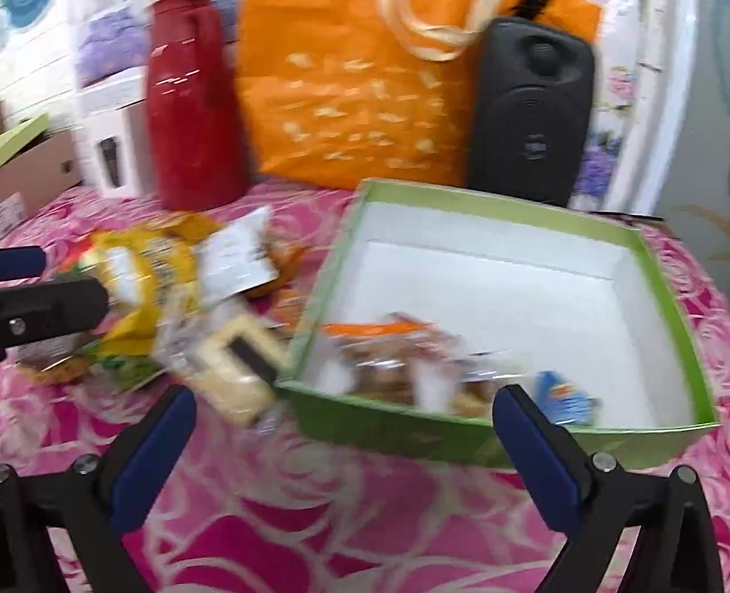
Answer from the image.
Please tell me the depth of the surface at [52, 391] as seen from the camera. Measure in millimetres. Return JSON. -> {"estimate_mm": 194}
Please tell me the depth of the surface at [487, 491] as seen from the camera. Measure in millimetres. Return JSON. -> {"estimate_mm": 178}
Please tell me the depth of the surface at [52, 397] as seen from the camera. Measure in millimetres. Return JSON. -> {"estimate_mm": 190}
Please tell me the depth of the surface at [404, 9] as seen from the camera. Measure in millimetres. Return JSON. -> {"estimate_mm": 260}
